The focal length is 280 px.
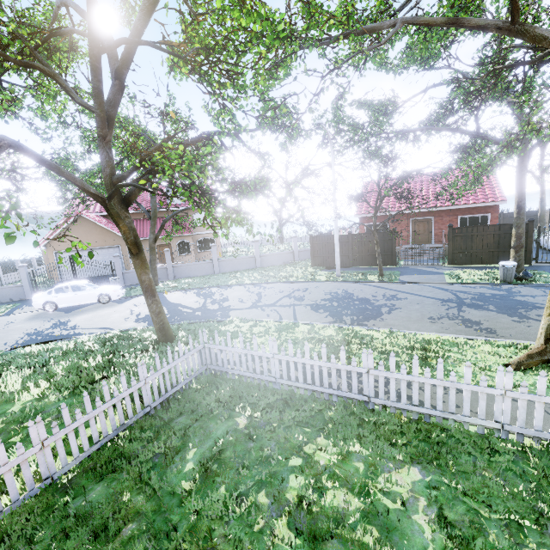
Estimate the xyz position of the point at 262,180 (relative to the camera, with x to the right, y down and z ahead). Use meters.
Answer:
(-0.23, -1.73, 5.04)

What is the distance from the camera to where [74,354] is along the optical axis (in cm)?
904

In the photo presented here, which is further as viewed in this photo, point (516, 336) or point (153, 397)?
point (516, 336)

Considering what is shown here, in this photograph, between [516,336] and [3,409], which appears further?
[516,336]

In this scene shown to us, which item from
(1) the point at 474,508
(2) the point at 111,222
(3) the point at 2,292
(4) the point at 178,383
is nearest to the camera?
(1) the point at 474,508

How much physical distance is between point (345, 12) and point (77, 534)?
14.8 meters

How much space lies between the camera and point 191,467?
166 inches

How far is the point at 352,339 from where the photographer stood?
8.55 metres

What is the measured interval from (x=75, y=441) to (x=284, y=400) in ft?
11.8

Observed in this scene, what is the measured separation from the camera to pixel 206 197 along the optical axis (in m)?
6.32

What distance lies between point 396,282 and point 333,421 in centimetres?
1192

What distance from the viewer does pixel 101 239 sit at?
24.3 m

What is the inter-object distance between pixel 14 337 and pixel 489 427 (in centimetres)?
1656

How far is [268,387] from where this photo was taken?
6.31 metres

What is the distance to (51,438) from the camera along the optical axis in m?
4.10

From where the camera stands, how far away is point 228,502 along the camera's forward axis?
3.59m

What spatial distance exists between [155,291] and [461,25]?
11085mm

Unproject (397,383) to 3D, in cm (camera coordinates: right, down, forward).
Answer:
(267, 237, 600)

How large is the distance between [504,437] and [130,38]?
1149cm

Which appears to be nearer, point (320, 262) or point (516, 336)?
point (516, 336)

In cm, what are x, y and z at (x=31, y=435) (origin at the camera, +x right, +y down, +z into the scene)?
(-346, 227, 390)

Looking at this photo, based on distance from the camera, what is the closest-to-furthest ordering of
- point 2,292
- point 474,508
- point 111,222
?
1. point 474,508
2. point 2,292
3. point 111,222

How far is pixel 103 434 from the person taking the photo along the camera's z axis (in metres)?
4.79
